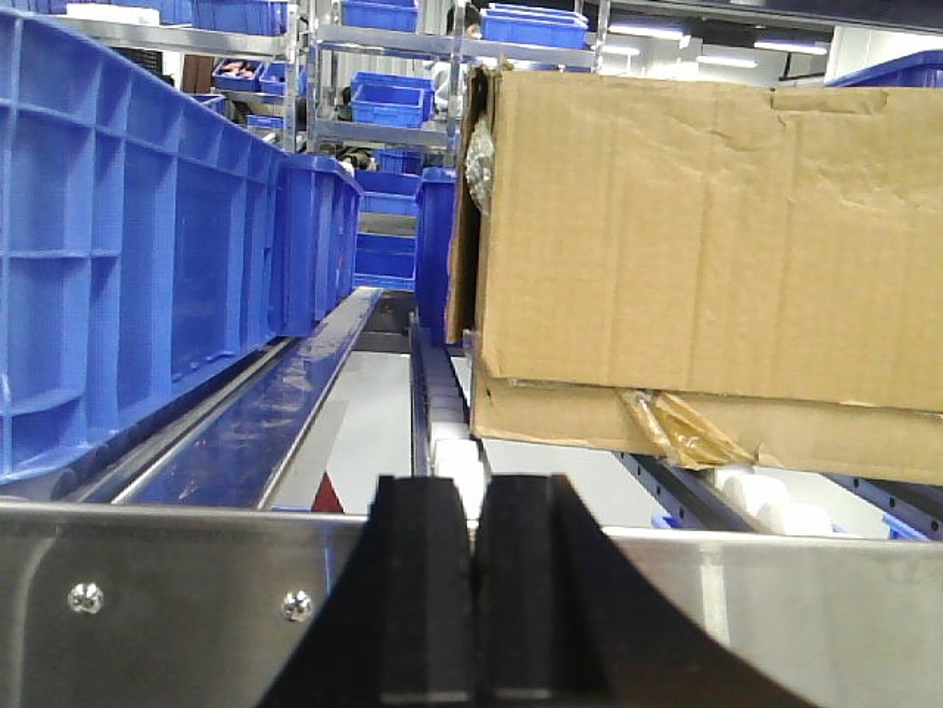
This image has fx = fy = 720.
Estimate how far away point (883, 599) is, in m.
0.229
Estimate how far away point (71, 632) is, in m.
0.195
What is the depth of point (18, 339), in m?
0.257
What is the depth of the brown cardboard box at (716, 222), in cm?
35.9
